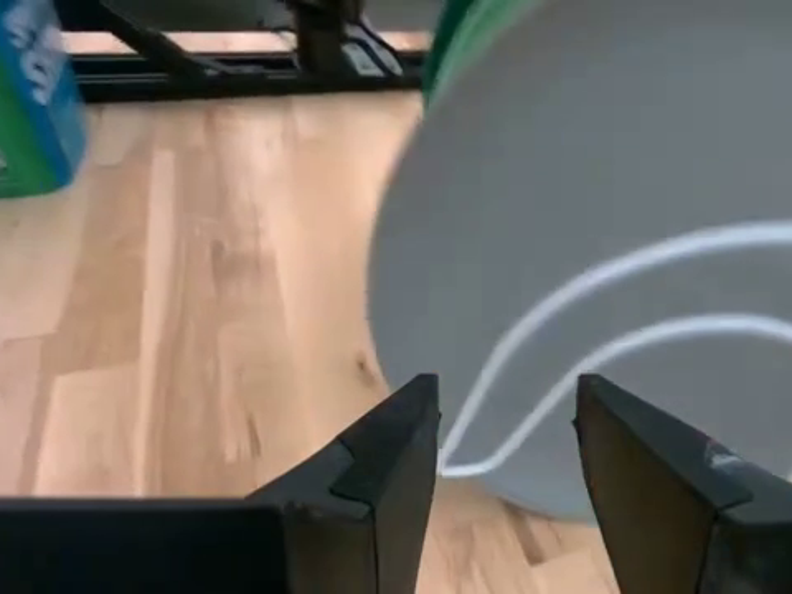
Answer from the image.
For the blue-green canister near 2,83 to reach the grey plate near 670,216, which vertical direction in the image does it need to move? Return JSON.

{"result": "down"}

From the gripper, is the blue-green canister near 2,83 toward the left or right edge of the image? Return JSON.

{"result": "left"}

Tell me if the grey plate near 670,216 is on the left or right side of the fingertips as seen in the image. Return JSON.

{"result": "right"}

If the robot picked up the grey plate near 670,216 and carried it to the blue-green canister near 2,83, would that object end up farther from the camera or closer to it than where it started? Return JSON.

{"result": "farther"}

